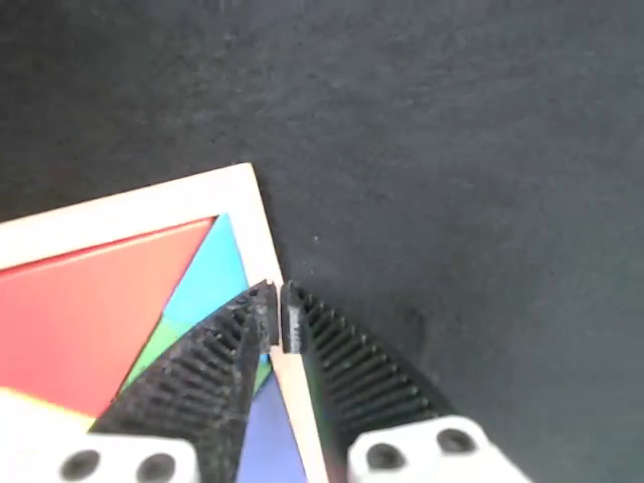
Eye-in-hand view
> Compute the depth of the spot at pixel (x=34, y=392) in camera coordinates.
139 millimetres.
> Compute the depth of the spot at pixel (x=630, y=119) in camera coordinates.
164 millimetres.
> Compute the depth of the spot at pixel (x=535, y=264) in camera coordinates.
171 millimetres.
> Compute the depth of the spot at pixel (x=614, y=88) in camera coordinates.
159 millimetres.
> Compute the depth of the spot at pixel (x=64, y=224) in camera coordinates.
133 millimetres.
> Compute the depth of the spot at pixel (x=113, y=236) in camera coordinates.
135 millimetres.
